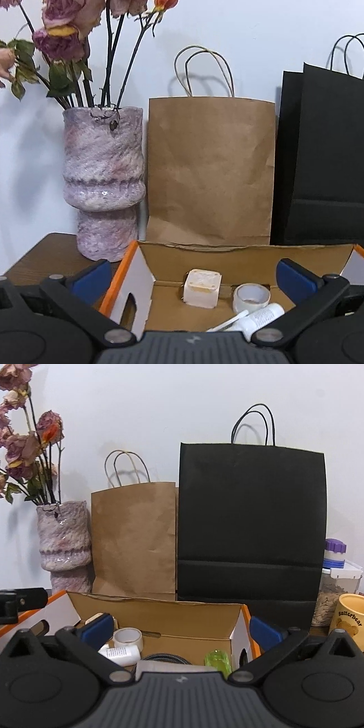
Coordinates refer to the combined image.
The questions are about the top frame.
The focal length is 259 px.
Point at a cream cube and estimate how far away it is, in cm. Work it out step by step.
Location: (201, 289)
Endpoints: (183, 286), (219, 291)
Span in pixels = √((219 − 183)² + (291 − 286)²) = 36 px
Actual span ≈ 4.4 cm
Distance from the camera = focal length × actual span ÷ span in pixels = 259 × 4.4 ÷ 36 = 31.7 cm
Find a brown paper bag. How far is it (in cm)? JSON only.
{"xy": [210, 170], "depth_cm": 39.2}
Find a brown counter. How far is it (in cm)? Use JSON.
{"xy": [37, 260], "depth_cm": 36.4}
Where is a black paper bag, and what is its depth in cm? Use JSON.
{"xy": [345, 167], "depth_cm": 34.1}
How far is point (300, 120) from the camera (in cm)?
32.7
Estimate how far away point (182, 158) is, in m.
0.40
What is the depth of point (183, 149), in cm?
39.6
